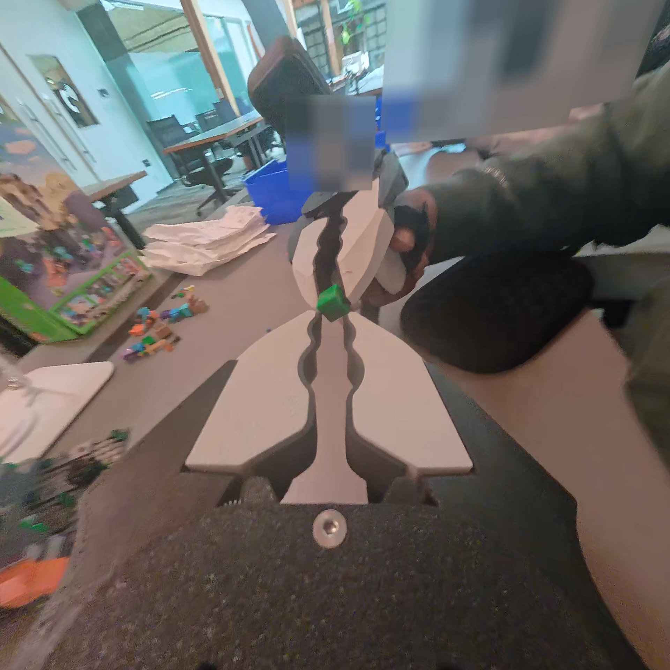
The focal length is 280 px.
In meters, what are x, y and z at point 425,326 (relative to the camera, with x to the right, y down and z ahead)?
(0.087, -0.008, 0.269)

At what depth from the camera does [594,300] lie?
0.315m

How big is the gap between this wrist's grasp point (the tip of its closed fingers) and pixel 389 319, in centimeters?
18.1

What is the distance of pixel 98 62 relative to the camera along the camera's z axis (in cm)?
441.9

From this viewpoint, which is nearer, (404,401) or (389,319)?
(404,401)

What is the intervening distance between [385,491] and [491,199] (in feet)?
0.940

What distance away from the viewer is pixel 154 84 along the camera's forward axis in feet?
15.512

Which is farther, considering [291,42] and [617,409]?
[617,409]

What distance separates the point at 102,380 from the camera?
1.143 feet

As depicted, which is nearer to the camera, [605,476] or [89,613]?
[89,613]

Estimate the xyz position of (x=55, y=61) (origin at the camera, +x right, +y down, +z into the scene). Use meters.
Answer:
(-3.860, -3.773, 3.884)

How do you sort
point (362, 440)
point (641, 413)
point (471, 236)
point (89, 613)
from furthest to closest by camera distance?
point (471, 236), point (641, 413), point (362, 440), point (89, 613)

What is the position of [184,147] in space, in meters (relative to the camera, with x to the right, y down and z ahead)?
(-1.446, -1.798, 2.699)

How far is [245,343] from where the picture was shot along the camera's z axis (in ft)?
1.124

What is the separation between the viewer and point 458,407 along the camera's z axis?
0.079m

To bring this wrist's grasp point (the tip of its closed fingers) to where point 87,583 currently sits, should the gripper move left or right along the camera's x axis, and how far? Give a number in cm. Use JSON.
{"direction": "left", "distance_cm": 3.8}

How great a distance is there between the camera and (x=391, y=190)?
0.159 m

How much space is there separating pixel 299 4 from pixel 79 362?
7250 millimetres

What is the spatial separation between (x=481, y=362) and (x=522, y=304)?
7.5cm

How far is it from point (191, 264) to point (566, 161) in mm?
514

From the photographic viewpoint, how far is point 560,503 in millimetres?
159

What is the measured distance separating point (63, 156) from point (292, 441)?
19.689 feet

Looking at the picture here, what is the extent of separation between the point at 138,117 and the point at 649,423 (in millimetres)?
7132

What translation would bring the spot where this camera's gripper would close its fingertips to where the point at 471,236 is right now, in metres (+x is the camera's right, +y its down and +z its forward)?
(0.136, -0.088, 0.132)

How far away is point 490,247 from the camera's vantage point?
29.3cm

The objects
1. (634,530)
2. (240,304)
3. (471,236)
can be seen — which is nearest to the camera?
(634,530)

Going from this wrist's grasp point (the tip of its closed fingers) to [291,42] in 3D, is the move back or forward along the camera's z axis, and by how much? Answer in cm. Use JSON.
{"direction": "forward", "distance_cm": 2.0}
